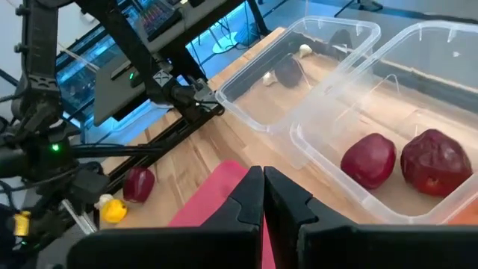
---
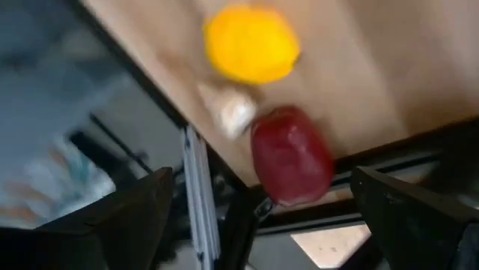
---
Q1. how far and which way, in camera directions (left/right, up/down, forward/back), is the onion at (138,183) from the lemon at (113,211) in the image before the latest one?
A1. right 66 mm, up 69 mm and back 9 mm

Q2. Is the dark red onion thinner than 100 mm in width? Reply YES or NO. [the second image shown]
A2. YES

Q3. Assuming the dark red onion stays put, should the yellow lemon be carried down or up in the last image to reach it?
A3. down

